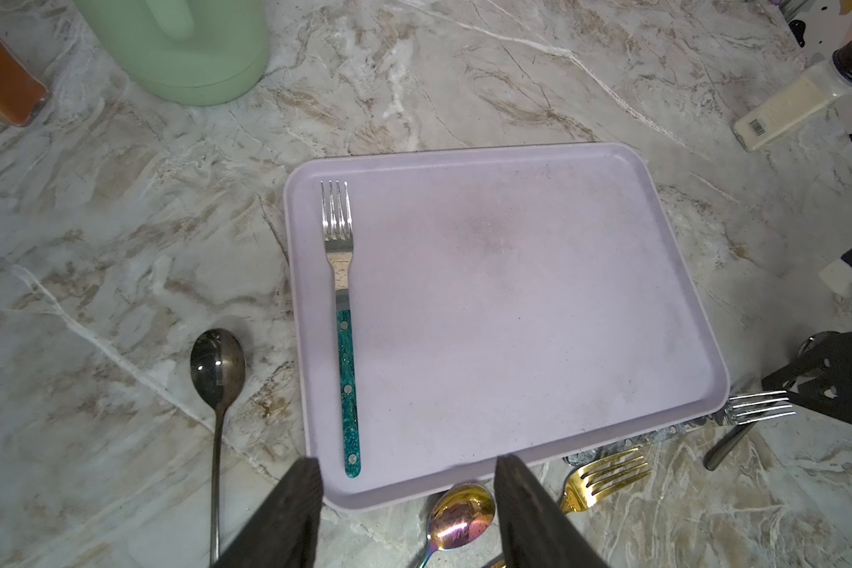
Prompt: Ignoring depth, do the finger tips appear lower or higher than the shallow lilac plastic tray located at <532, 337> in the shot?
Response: Lower.

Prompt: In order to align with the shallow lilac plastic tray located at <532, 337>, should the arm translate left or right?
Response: right

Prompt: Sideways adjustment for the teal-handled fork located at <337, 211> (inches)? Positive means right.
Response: -2.6

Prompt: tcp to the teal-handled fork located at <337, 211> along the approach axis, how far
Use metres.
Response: 0.223

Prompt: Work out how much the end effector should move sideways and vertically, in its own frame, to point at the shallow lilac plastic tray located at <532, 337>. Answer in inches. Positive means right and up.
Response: [4.2, -3.3]

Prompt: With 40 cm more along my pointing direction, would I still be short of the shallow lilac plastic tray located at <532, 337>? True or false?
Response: False.

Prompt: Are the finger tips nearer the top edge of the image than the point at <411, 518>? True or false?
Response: True.

